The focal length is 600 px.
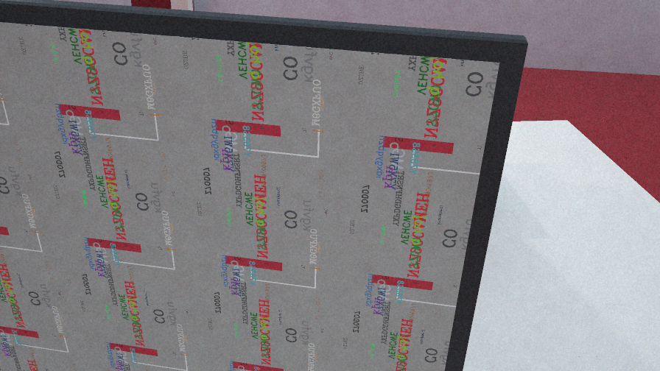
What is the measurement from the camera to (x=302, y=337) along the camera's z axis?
31.5 centimetres

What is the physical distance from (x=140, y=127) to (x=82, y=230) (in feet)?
0.237

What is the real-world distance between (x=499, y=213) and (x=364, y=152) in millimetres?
757

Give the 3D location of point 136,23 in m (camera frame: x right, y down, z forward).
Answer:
(-0.078, -0.066, 0.244)

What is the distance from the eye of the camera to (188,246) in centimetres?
29.7

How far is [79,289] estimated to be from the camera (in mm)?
324

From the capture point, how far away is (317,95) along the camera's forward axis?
246mm

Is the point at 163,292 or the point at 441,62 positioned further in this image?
the point at 163,292

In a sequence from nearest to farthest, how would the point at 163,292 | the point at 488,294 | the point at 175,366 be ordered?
the point at 163,292 < the point at 175,366 < the point at 488,294

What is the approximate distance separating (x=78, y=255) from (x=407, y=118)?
0.614ft

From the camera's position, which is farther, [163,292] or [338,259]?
[163,292]

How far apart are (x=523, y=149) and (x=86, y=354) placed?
3.212ft

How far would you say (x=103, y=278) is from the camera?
0.317 meters

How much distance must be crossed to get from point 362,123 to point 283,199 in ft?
0.176

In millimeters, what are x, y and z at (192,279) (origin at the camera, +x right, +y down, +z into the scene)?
(-70, 48, 307)

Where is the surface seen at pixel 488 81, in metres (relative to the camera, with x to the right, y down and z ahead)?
(0.061, -0.040, 0.231)

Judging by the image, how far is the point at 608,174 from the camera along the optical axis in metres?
1.087

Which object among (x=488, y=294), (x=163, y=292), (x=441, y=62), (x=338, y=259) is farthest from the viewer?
(x=488, y=294)

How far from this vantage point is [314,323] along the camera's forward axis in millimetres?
308

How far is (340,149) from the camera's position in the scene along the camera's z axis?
0.841 ft

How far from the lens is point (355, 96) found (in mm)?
243

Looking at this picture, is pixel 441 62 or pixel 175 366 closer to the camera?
pixel 441 62

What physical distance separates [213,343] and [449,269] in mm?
138
